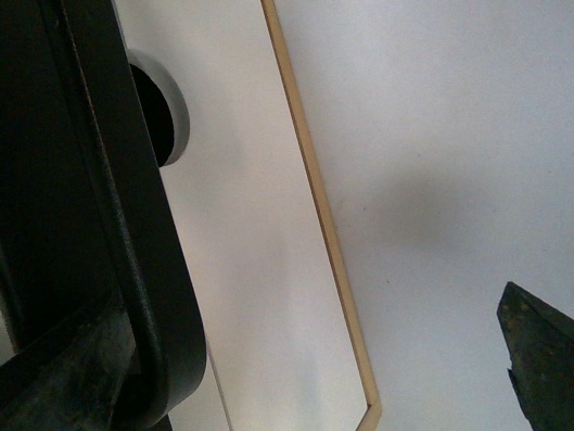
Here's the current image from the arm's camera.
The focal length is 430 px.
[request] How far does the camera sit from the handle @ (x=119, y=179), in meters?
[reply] approximately 0.085 meters
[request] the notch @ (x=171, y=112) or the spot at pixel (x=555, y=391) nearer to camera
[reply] the spot at pixel (x=555, y=391)
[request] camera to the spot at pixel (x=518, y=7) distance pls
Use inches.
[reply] approximately 7.3 inches
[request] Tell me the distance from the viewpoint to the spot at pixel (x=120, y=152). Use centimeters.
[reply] approximately 8.7 centimeters
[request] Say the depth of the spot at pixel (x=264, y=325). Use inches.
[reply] approximately 7.0 inches
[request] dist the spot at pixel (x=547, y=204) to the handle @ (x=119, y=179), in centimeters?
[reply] approximately 18.6 centimeters
